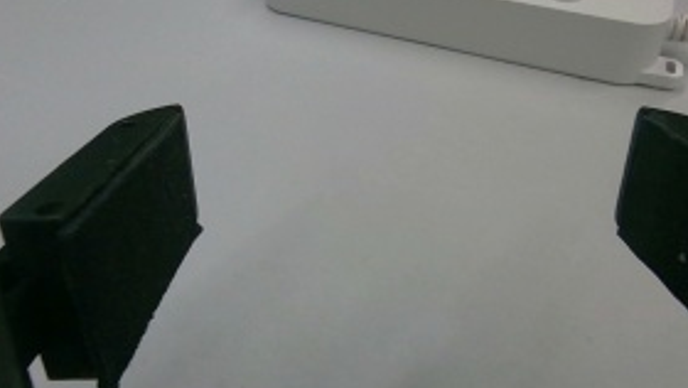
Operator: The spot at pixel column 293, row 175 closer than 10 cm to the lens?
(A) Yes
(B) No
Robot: (B)
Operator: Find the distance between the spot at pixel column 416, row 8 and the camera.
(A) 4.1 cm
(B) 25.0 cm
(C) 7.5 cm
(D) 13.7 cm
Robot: (B)
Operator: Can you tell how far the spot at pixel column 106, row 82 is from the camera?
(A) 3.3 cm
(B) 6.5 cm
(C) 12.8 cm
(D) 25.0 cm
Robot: (D)
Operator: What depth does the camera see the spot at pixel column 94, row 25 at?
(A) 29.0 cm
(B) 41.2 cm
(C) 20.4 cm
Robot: (A)
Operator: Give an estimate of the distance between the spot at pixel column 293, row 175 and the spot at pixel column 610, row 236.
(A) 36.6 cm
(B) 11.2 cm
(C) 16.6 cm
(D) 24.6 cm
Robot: (B)
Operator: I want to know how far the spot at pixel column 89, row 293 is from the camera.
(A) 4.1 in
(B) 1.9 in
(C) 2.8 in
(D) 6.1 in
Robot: (C)
